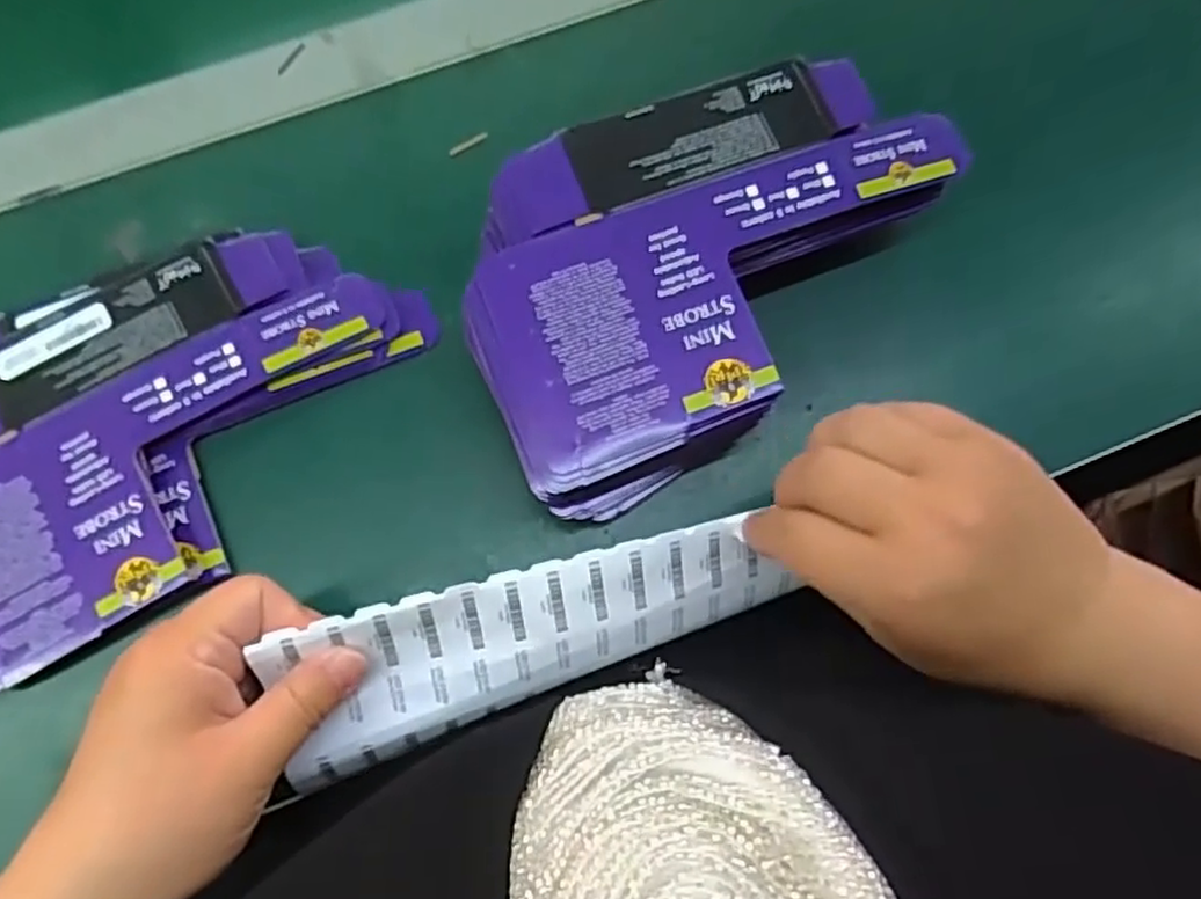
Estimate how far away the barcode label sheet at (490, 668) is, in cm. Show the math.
Opposite edges: (285, 778), (783, 569)
Physical size ≈ 20.5 cm
Size in the image = √((783 - 285)² + (778 - 569)²) = 540 px
Focal length ≈ 830 px
Distance = focal length · physical size / size in the image = 830 · 20.5 / 540 = 31.5 cm
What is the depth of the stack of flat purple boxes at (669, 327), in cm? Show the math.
Opposite edges: (493, 398), (952, 124)
Physical size ≈ 23.3 cm
Size in the image = √((952 - 493)² + (398 - 124)²) = 535 px
Distance = focal length · physical size / size in the image = 830 · 23.3 / 535 = 36.1 cm
